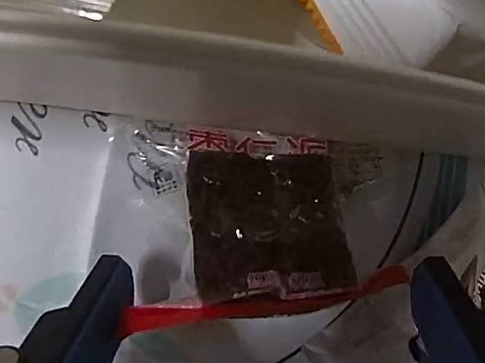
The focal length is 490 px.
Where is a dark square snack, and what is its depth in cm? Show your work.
Position in the image: (267, 226)
Opposite edges: (191, 227), (341, 218)
Span in pixels = √((341 - 191)² + (227 - 218)²) = 150 px
Actual span ≈ 3.7 cm
Distance = focal length × actual span / span in pixels = 490 × 3.7 / 150 = 12.1 cm
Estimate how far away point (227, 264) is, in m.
0.109
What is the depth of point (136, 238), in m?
0.121
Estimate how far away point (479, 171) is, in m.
0.142
